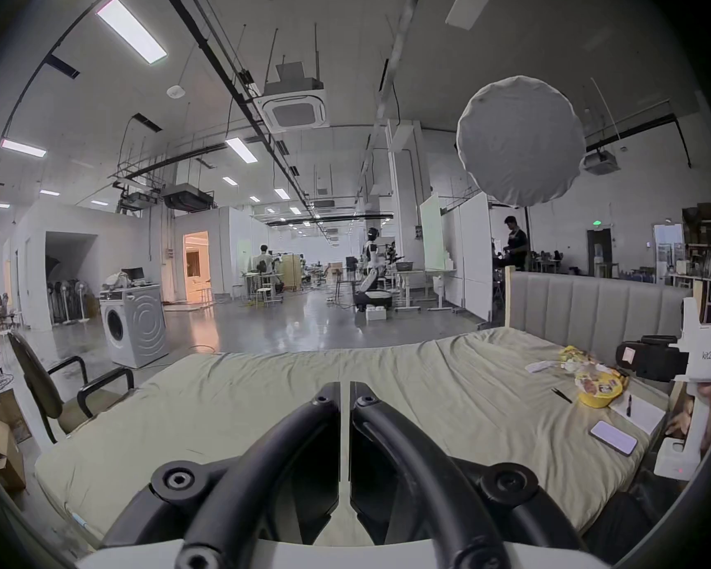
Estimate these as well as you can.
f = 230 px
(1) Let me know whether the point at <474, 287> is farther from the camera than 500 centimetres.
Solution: no
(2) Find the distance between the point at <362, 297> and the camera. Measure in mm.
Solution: Depth: 4295 millimetres.
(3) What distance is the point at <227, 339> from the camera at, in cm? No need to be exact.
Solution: I'd estimate 299 centimetres.
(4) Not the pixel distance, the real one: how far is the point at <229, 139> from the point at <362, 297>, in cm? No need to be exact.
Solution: Close to 391 centimetres.
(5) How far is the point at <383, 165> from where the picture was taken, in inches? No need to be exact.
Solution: Looks like 275 inches.
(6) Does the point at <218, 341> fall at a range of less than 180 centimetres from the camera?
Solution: no
